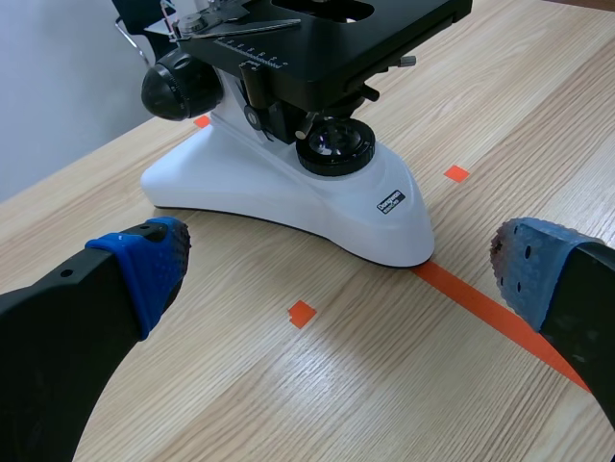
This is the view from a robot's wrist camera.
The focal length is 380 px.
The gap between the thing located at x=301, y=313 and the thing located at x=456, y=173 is 0.20 m.
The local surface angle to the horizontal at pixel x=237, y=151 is 14 deg.
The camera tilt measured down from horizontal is 49 deg.
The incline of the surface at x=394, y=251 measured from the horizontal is 71 deg.
